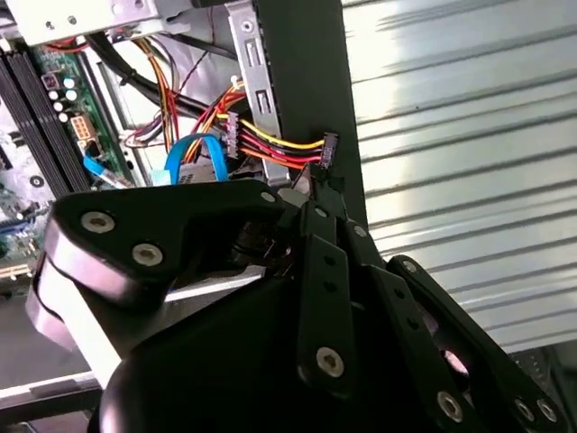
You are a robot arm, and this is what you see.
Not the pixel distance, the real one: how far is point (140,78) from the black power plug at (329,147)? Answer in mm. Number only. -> 177
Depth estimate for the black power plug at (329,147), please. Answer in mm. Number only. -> 163
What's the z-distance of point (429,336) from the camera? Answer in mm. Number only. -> 84
